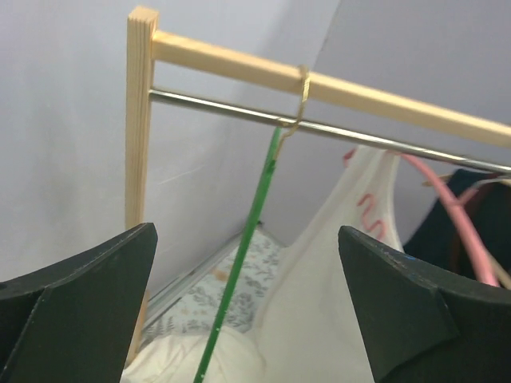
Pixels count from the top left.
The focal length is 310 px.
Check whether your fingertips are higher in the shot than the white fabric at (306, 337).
Yes.
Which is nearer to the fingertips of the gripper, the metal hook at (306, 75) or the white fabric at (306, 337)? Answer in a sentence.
The metal hook is the closer one.
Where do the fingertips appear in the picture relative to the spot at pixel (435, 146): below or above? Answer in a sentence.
The fingertips appear below the spot at pixel (435, 146) in the picture.
